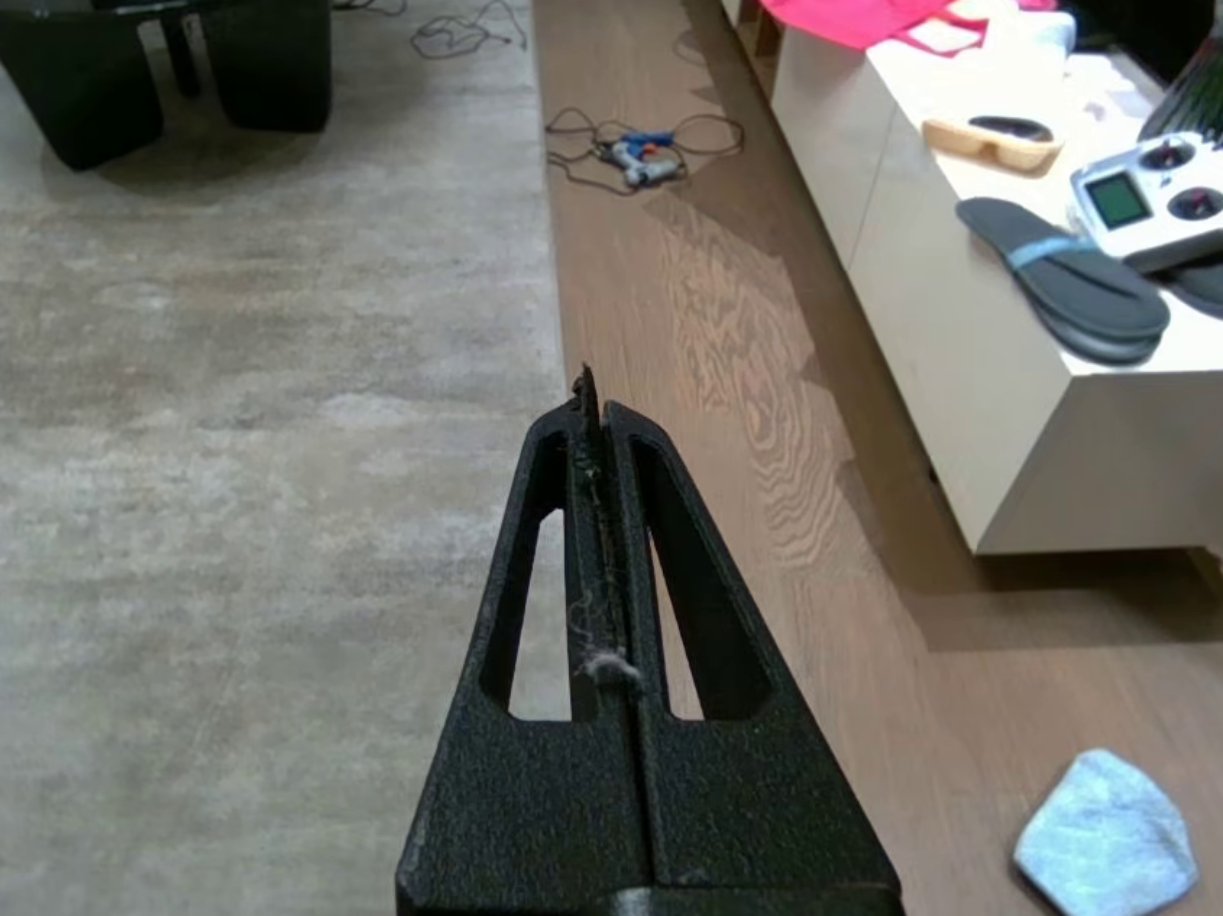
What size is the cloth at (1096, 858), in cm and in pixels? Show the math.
Actual span ≈ 16.7 cm
Edge pixels: (1048, 905), (1164, 793)
Span in the image = √((1164 - 1048)² + (905 - 793)²) = 161 px
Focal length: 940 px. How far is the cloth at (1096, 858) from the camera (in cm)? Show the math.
Depth = focal length · actual span / span in the image = 940 · 16.7 / 161 = 97.5 cm
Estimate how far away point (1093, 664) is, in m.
1.134
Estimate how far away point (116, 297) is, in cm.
161.5
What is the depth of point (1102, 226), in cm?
100.2
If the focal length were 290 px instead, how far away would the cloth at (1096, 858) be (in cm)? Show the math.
Depth = focal length · actual span / span in the image = 290 · 16.7 / 161 = 30.1 cm
